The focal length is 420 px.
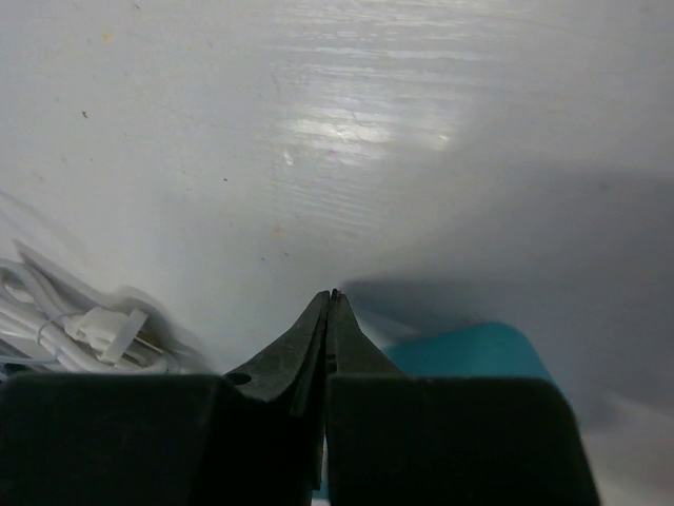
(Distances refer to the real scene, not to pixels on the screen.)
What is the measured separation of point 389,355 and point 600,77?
105mm

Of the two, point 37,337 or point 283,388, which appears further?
point 37,337

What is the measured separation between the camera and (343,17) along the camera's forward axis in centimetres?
10.4

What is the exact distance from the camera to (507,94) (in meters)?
0.095

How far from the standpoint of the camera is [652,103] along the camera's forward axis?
83 mm

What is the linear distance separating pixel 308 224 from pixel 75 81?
119mm

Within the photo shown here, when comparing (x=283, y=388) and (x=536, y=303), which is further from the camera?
(x=536, y=303)

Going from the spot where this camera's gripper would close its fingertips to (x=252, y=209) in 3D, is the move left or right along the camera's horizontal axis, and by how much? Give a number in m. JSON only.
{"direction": "left", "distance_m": 0.030}

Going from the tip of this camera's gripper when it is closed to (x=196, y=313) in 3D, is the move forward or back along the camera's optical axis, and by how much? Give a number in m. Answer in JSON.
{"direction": "forward", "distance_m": 0.066}

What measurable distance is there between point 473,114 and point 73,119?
0.176 metres

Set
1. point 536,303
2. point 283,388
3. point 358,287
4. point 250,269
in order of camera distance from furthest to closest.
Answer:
point 250,269, point 358,287, point 536,303, point 283,388

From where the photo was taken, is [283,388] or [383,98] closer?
[283,388]

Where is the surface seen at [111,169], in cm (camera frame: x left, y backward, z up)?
(10.7, -18.8, 3.7)

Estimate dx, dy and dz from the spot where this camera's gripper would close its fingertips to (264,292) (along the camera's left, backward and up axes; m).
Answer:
(0.029, -0.028, 0.001)

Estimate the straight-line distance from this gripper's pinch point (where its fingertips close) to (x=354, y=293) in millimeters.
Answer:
9

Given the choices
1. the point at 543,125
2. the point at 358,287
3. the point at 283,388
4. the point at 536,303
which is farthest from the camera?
the point at 358,287

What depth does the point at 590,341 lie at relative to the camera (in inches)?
4.54

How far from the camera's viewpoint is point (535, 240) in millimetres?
109

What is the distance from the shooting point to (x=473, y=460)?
0.097 feet

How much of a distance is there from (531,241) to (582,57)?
0.148 feet

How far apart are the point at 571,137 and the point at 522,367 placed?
0.212 ft

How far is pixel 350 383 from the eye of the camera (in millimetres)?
34

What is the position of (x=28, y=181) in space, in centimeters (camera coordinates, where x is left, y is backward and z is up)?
(18.3, -23.6, 4.0)

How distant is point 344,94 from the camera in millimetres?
115

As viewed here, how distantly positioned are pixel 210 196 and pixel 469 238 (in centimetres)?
10.2

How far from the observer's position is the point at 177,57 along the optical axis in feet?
0.450

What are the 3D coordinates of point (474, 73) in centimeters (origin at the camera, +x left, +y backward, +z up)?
(-3.0, -9.6, 4.1)
